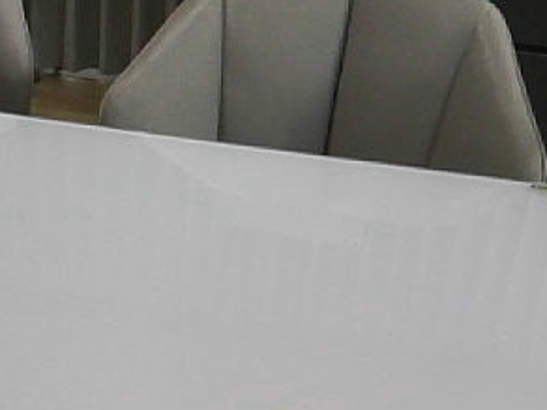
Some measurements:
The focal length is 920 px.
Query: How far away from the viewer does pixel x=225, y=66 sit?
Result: Maybe 41.6 inches.
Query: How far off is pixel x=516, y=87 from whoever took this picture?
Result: It's 39.1 inches away.
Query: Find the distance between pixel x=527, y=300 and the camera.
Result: Its depth is about 25.5 inches.
